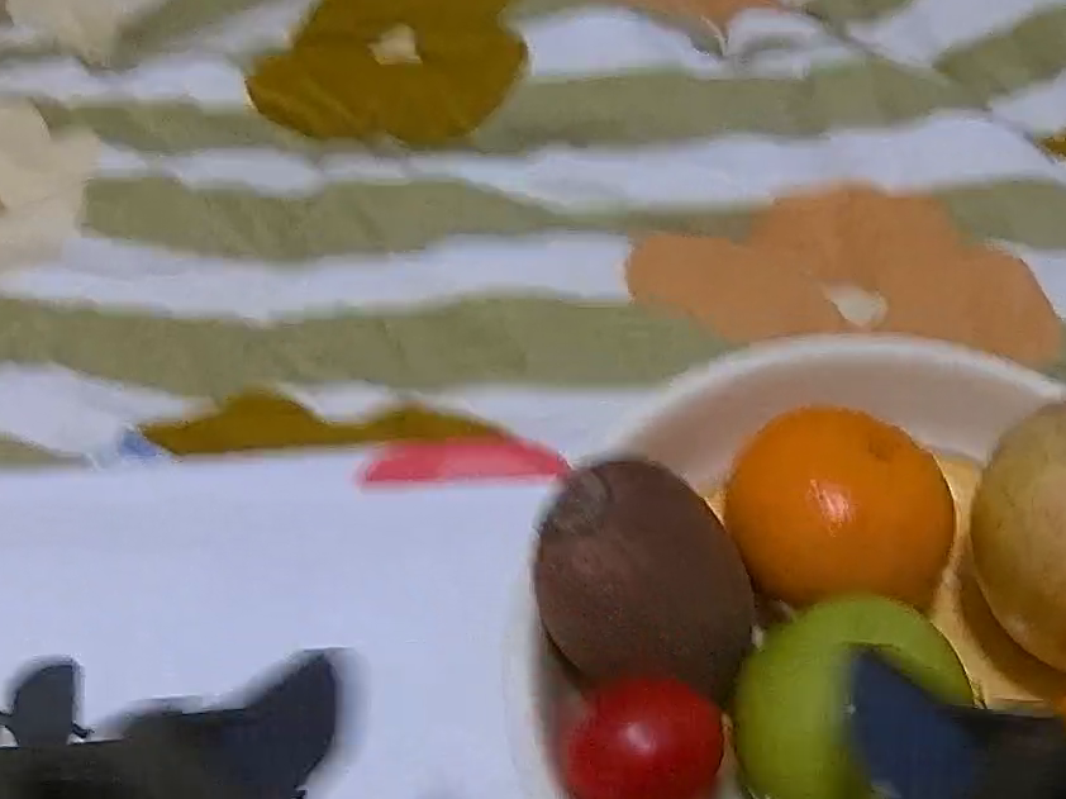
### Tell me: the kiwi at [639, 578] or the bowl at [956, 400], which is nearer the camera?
The kiwi

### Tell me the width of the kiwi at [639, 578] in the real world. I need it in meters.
0.050 m

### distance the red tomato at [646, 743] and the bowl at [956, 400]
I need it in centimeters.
14.8 cm

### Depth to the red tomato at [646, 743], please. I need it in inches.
7.3 in

